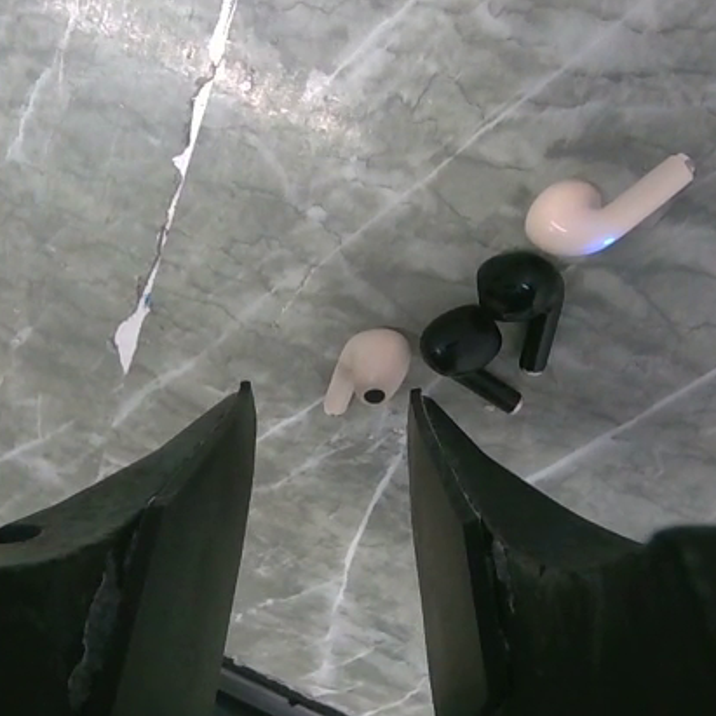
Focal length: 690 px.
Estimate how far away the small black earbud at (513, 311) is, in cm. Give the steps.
Actual span ~ 1.6 cm
Endpoints: (485, 311), (560, 311)
Span in the image = 560 - 485 = 75 px
Depth = focal length * actual span / span in the image = 690 * 1.6 / 75 = 14.7 cm
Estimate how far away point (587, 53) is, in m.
0.130
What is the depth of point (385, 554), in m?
0.205
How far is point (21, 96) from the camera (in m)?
0.161
